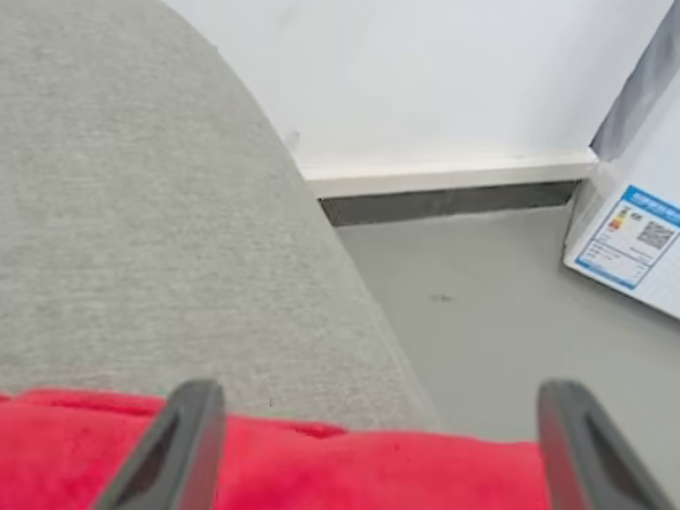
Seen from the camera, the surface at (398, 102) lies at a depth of 706 mm.
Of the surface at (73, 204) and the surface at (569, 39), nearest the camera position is the surface at (73, 204).
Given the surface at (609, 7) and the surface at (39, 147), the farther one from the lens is the surface at (609, 7).
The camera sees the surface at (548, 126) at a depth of 801 mm.
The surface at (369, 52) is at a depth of 659 mm.
